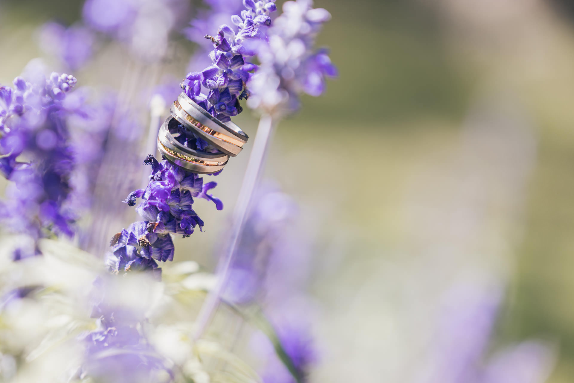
Q: The stacked wedding ring at pixel (208, 126) and point (19, 97): distance? Use a full sentence.
A: The segment joining the stacked wedding ring at pixel (208, 126) and point (19, 97) has a length of 60 mm.
Q: What distance is the stacked wedding ring at pixel (208, 126) from the camera at? Use a full sentence.
A: The picture puts the stacked wedding ring at pixel (208, 126) at a depth of 159 mm.
Q: depth from camera for point (19, 97)
Tell me briefly.
A: The distance from the camera to point (19, 97) is 178 mm.
Q: Could you estimate how far point (163, 244) is from the camera? Tell me briefly.
A: From the lens, point (163, 244) is about 174 mm away.
Q: Distance of point (32, 114) from the lens? Use a full sentence.
A: As far as I can tell, point (32, 114) is 182 mm from the camera.
Q: Tell me if point (42, 103) is beyond 99 mm from the camera. Reply YES or NO.
A: YES
